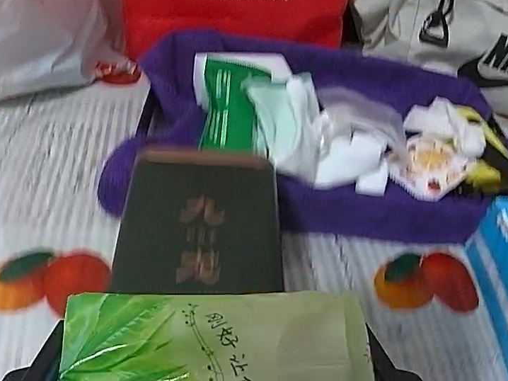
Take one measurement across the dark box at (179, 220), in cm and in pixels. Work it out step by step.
True span ≈ 7.7 cm
Edges: (121, 220), (279, 222)
Span in the image = √((279 − 121)² + (222 − 220)²) = 158 px
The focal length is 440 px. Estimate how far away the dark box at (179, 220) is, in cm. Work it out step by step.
Depth = focal length × true span ÷ span in the image = 440 × 7.7 ÷ 158 = 21.4 cm
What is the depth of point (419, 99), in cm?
40.5
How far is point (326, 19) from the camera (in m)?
0.401
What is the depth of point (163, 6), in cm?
38.2
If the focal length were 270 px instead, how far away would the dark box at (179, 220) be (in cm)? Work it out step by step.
Depth = focal length × true span ÷ span in the image = 270 × 7.7 ÷ 158 = 13.2 cm
